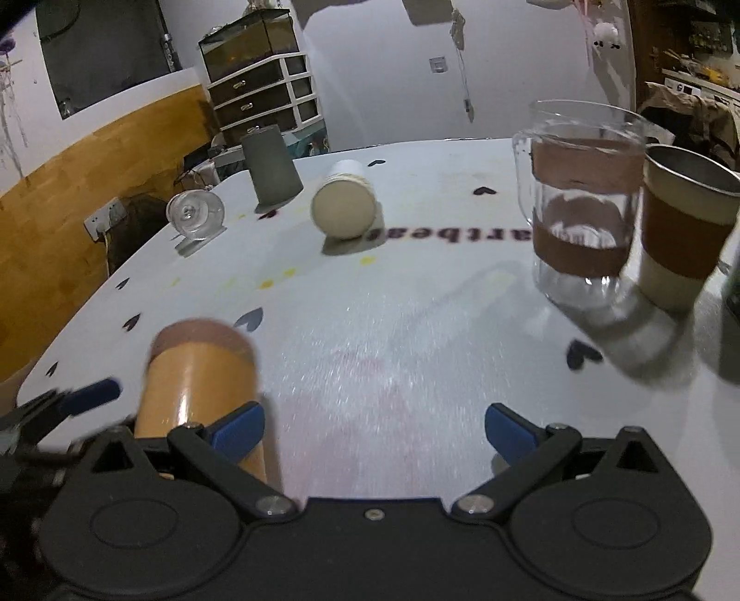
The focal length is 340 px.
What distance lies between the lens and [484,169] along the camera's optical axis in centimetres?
40.3

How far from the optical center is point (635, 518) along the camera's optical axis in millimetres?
41

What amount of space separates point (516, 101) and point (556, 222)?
1.00 m

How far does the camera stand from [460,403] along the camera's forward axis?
0.18m

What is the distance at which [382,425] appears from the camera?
17.7cm

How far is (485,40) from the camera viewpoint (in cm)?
75.9

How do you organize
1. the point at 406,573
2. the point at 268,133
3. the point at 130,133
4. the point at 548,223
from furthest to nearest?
the point at 130,133 → the point at 268,133 → the point at 548,223 → the point at 406,573

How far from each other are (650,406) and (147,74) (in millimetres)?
1702

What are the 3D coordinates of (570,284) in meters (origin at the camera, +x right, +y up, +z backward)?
(0.124, 0.024, -0.197)

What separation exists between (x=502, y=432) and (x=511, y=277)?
157 millimetres

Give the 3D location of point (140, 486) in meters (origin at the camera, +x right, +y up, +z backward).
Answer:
(-0.048, -0.033, -0.051)

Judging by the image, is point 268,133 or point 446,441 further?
point 268,133

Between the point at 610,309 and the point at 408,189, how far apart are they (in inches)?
10.99

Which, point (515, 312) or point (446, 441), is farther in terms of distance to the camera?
point (515, 312)

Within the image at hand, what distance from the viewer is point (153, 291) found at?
366mm

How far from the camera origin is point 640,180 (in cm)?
14.0

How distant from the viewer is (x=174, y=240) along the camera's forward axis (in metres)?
0.49
